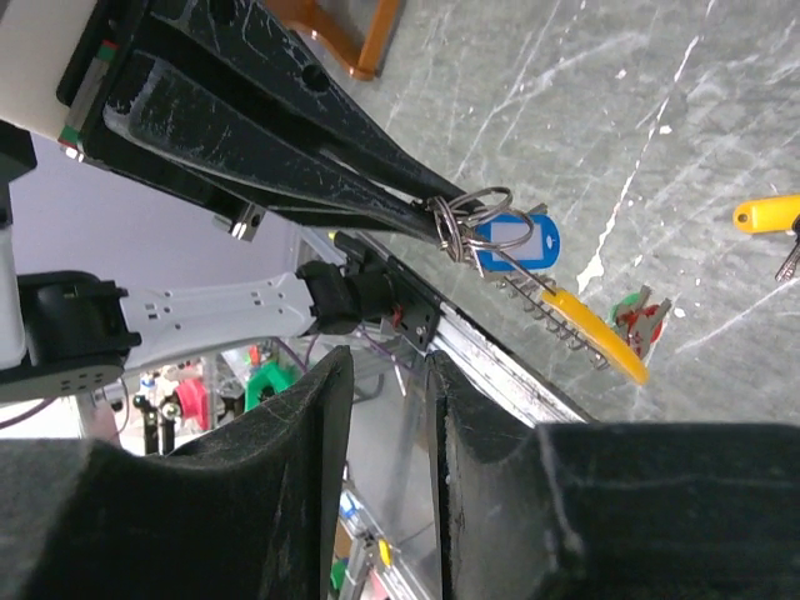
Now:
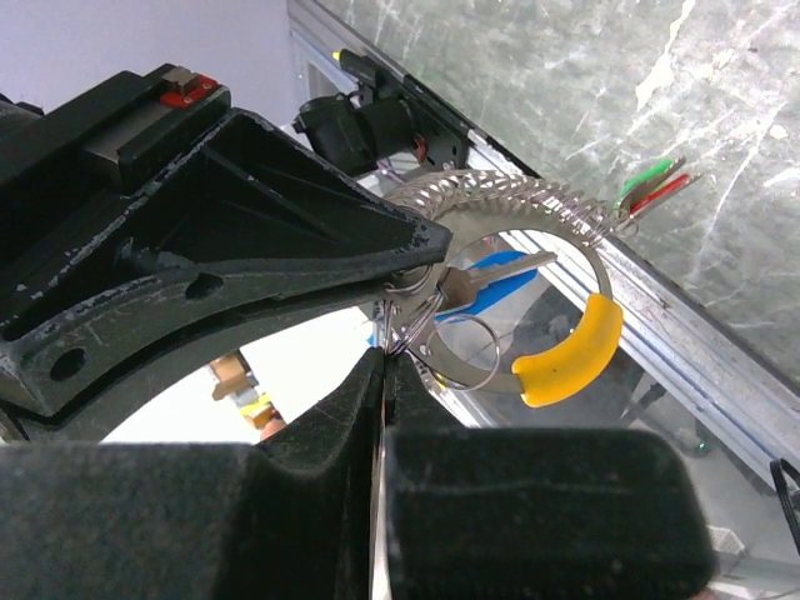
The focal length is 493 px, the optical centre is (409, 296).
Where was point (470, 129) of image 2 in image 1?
[442, 301]
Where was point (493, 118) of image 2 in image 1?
[463, 293]
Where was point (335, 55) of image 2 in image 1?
[331, 235]
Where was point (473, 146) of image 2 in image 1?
[443, 316]
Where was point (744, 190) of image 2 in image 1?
[661, 355]
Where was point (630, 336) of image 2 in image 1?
hidden
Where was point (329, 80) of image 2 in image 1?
[318, 255]
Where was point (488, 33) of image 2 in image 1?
hidden
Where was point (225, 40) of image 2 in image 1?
hidden
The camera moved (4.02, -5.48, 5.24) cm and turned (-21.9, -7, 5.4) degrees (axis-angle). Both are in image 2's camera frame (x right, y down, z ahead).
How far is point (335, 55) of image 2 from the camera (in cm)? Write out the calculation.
In image 1: (331, 235)
Lens distortion: small
Corrected for the turn = (331, 235) rotated by (21.9, 7, -5.4) degrees = (371, 32)
Shift in x = 371 - 335 = 36 px
Pixels from centre = 371 - 409 = -38 px
Depth = (focal length * move right - pixels from centre * move ahead) / shift = (493 * 4.02 - (-38) * 5.24) / 36 = (1981.86 - (-199.12)) / 36 = 2180.98 / 36 = 60.6 cm
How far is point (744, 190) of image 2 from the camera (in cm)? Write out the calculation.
In image 1: (661, 355)
Lens distortion: small
Corrected for the turn = (661, 355) rotated by (21.9, 7, -5.4) degrees = (751, 130)
Shift in y = 130 - 190 = -60 px
Pixels from centre = 130 - 296 = -166 px
Depth = (focal length * move down - pixels from centre * move ahead) / shift = (493 * (-5.48) - (-166) * 5.24) / (-60) = (-2701.64 - (-869.84)) / (-60) = -1831.8 / (-60) = 30.5 cm
